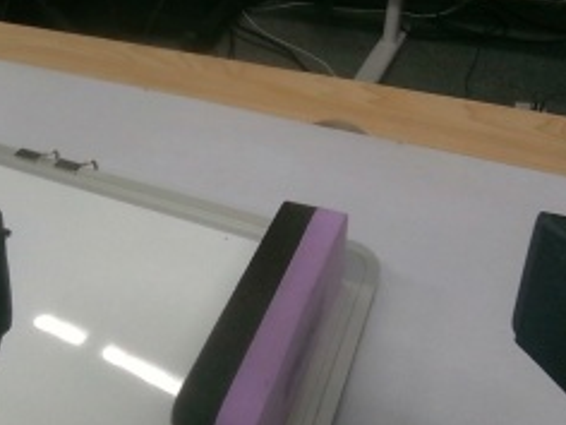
<question>Looking at this photo, would you say the point at 145,87 is nearer to the camera than the point at 125,128?</question>
<answer>Nope.</answer>
<question>Can you see whether the point at 348,102 or the point at 471,411 is farther from the camera?</question>
<answer>point at 348,102</answer>
<question>Could you check which is nearer to the camera, the point at 454,308 or the point at 452,34?</question>
<answer>point at 454,308</answer>
<question>What's the straight distance from the point at 408,258 over to the point at 145,87? [millimeters] No need to be exact. Leave out the unit.</question>
<answer>276</answer>
<question>How far into the scene is the point at 408,258, counting from the camera? [millimeters] No need to be exact. Leave out the unit.</question>
<answer>287</answer>
